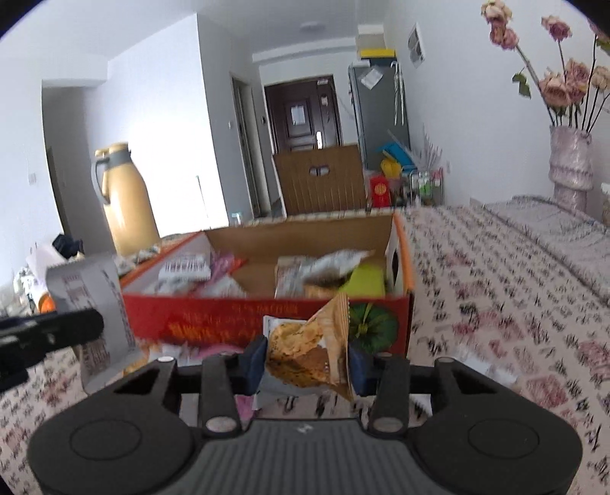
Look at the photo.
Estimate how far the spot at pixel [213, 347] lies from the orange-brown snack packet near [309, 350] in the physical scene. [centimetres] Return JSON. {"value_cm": 17.9}
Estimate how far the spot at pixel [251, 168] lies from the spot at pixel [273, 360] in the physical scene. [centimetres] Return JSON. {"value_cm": 395.1}
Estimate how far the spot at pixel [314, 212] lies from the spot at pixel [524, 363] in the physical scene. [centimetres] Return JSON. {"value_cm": 113.4}
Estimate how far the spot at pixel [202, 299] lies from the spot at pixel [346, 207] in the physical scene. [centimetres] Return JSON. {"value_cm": 110.5}
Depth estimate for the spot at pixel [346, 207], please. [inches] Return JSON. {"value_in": 49.6}
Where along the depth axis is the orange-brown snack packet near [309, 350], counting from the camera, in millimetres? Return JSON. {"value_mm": 125}
